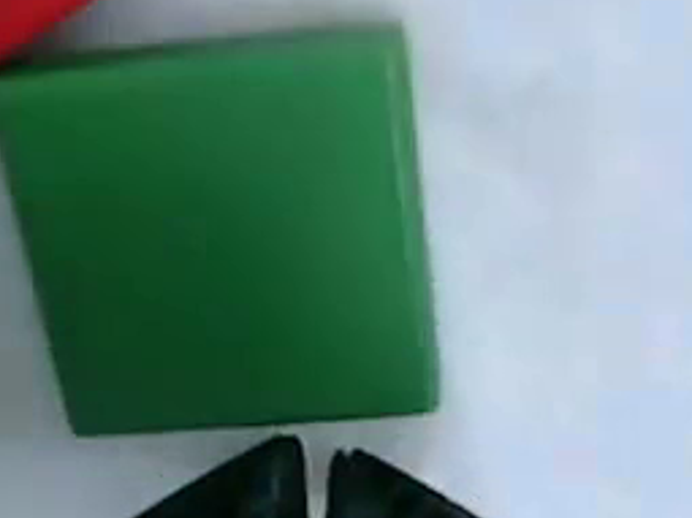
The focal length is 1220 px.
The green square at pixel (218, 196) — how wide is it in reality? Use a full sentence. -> From the image, the width of the green square at pixel (218, 196) is estimated at 3.4cm.
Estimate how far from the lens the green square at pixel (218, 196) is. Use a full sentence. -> The depth of the green square at pixel (218, 196) is 10.3cm.
